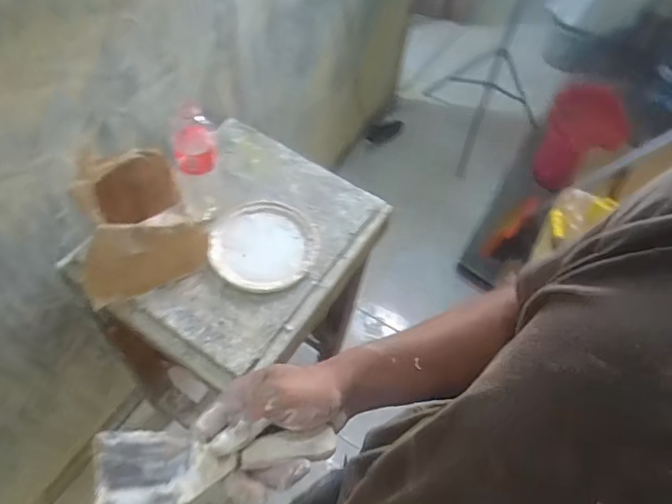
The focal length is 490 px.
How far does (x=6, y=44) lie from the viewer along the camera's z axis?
62.0 centimetres

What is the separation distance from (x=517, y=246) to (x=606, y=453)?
171.2cm

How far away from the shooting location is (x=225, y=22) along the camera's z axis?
3.446ft

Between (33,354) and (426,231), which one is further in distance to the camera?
(426,231)

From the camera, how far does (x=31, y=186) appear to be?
29.27 inches

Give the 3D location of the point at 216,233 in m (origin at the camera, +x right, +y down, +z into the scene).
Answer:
(-0.205, -0.031, 0.826)

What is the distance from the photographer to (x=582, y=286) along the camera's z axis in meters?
0.270

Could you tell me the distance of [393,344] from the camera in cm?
42.5

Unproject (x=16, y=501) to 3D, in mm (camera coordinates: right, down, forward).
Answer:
(-743, 580, 1102)

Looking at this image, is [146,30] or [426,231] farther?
[426,231]

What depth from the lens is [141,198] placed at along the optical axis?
0.788 m

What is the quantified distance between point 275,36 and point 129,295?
85.5 centimetres

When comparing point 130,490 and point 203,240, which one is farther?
point 203,240

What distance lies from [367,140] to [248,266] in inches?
53.22

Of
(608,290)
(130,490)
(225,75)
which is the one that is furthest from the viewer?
(225,75)

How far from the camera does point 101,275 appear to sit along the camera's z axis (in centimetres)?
66.2

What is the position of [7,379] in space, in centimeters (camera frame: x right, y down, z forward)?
(-62.1, 24.0, 89.5)

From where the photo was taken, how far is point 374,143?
6.751 feet

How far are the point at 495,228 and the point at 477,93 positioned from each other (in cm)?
68.8

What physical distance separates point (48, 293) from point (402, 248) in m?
1.411

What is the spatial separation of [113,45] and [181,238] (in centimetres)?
34.9

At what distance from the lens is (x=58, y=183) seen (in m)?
0.783

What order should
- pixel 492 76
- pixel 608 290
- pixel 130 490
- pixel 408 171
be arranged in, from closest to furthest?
pixel 608 290 → pixel 130 490 → pixel 408 171 → pixel 492 76
